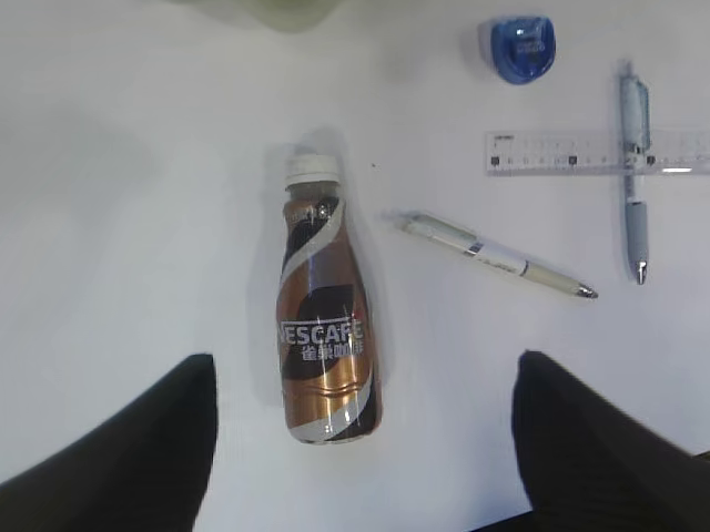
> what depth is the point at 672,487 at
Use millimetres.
71 millimetres.
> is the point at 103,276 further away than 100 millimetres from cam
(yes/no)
Yes.
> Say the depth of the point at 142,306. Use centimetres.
34.5 centimetres.
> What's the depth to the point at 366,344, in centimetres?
30.8 centimetres.
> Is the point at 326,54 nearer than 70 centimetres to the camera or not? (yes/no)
Yes.
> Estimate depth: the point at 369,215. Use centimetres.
35.3 centimetres.
